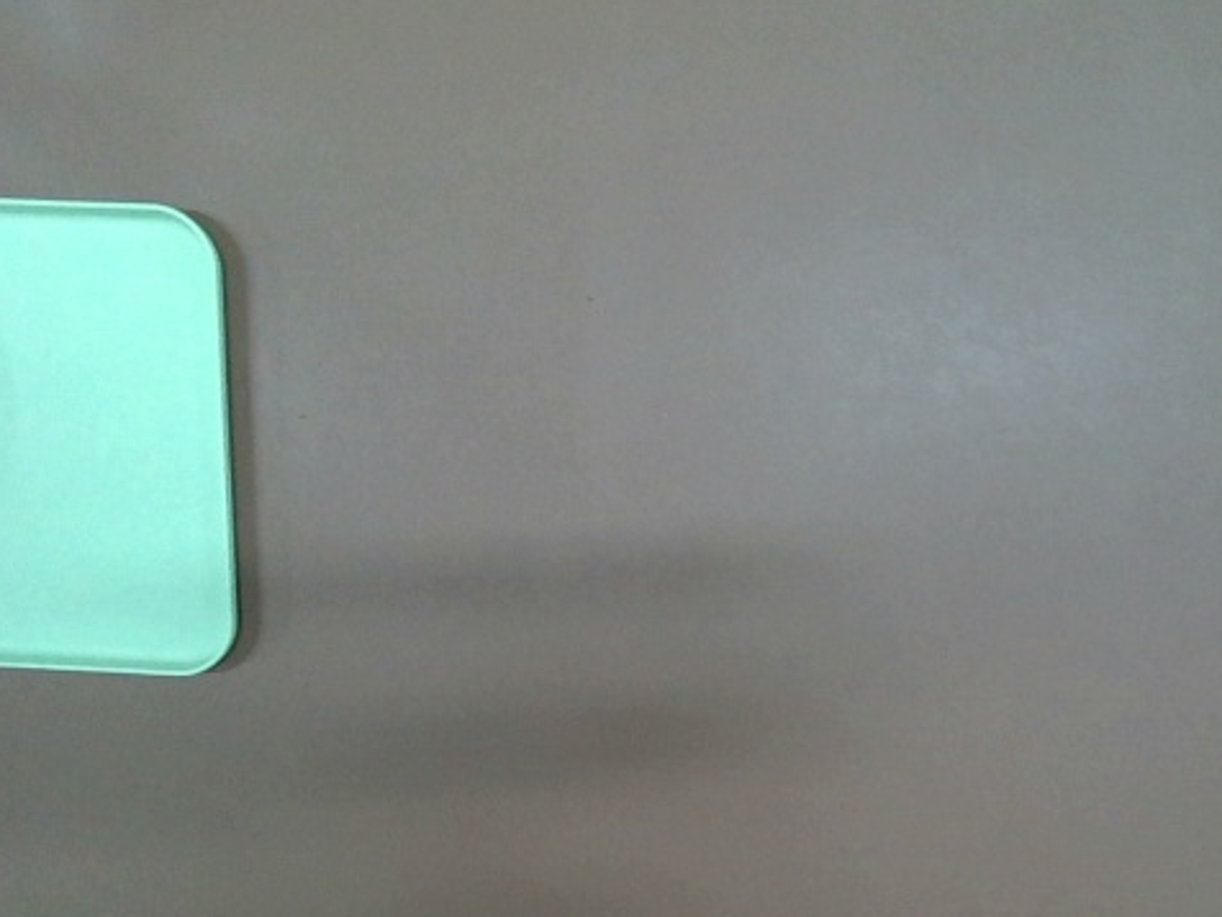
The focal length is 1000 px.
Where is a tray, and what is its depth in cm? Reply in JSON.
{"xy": [78, 417], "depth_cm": 57.0}
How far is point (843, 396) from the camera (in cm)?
54.8
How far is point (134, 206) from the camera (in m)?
0.546
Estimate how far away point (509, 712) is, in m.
0.592
